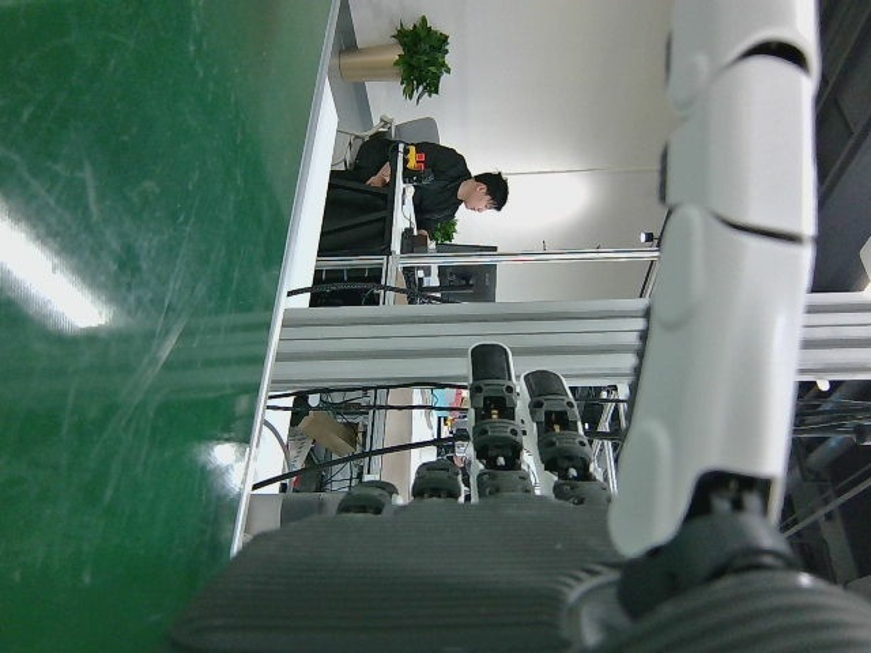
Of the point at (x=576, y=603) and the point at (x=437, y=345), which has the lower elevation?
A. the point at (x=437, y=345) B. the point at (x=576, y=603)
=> A.
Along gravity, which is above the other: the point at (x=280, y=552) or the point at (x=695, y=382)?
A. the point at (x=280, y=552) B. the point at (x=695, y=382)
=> B.
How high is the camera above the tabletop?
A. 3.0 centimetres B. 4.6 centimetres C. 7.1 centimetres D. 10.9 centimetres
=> D.
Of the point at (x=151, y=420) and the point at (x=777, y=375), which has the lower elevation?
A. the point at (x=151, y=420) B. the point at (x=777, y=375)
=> A.
